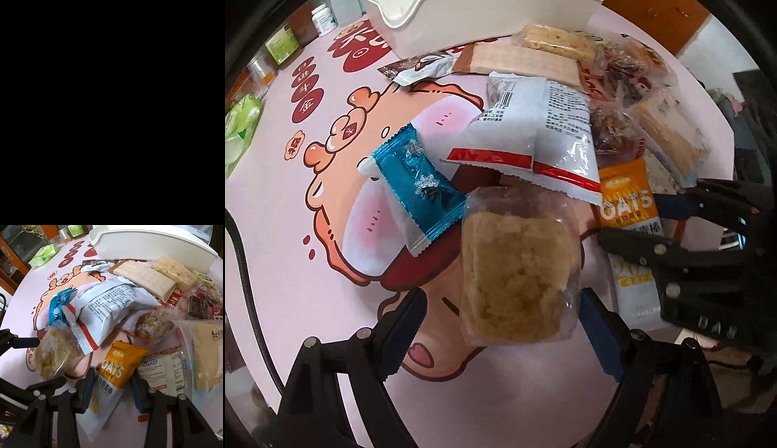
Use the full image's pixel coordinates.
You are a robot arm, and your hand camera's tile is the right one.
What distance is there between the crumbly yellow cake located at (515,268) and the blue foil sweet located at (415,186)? about 7.3 cm
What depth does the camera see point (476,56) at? about 14.7 cm
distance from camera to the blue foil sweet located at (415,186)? about 11.5 cm
